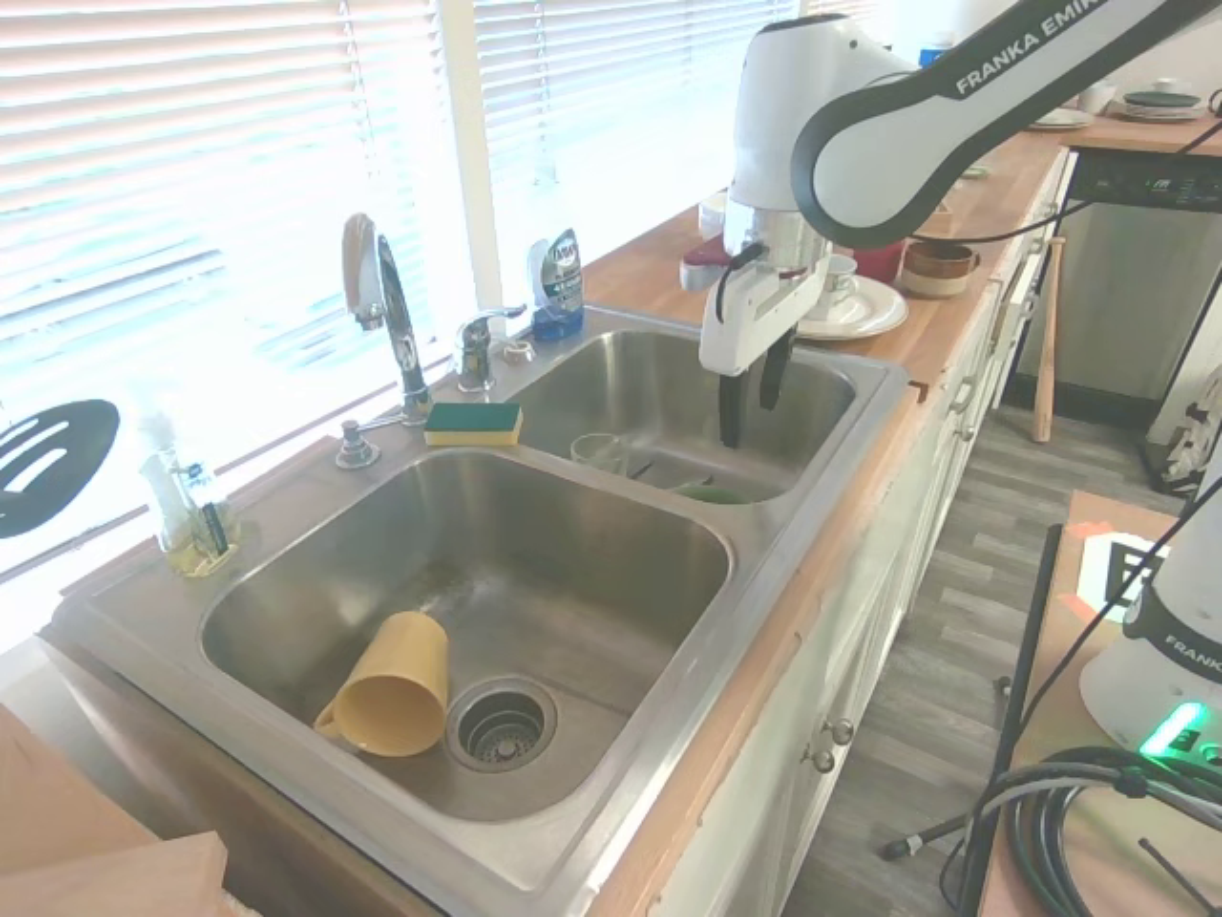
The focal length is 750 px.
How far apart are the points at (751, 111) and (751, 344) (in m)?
0.180
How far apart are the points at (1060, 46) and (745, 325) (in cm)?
26.7
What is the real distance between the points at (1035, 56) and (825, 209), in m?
0.137
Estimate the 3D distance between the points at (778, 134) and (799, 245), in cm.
8.8
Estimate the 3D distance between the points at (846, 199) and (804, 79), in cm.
12.5
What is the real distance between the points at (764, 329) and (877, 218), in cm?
17.3
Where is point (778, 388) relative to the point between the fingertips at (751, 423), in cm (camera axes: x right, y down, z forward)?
2.9, -3.6, 1.1
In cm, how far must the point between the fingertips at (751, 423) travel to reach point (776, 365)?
6.3
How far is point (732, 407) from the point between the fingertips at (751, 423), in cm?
7.0
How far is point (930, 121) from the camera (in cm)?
45.5
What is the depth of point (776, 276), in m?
0.634
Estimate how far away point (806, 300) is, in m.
0.723
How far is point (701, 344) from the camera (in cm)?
62.6
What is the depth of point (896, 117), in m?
0.460
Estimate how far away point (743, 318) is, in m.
0.603
